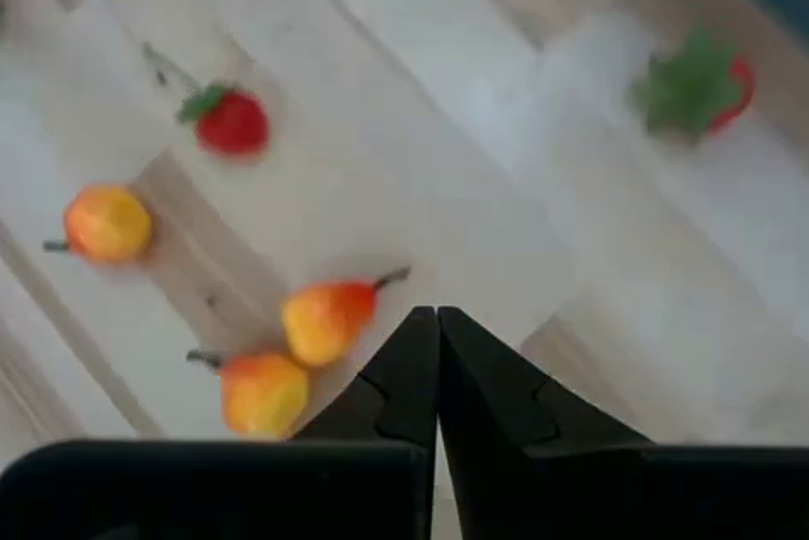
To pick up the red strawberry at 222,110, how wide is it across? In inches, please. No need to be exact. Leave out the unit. 1
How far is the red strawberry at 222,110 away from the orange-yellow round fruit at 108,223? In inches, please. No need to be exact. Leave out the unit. 2
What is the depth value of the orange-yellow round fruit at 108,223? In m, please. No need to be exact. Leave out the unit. 0.20
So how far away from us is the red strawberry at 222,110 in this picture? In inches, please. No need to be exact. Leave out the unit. 8
